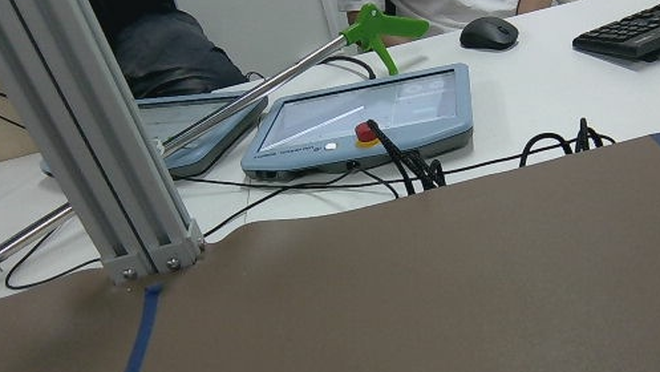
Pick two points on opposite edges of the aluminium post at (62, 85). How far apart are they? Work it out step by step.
Physical span: about 6.7 cm
Edge pixels: (16, 108), (115, 61)
Span in the image = sqrt((115 - 16)^2 + (108 - 61)^2) = 110 px
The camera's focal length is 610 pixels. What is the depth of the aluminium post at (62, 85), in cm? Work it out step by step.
Distance from the camera = focal length * physical span / span in the image = 610 * 6.7 / 110 = 37.2 cm
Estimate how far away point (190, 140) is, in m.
0.819
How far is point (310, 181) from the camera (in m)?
0.758
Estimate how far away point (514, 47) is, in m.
1.007
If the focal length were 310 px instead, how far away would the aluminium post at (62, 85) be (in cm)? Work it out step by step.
Distance from the camera = focal length * physical span / span in the image = 310 * 6.7 / 110 = 18.9 cm
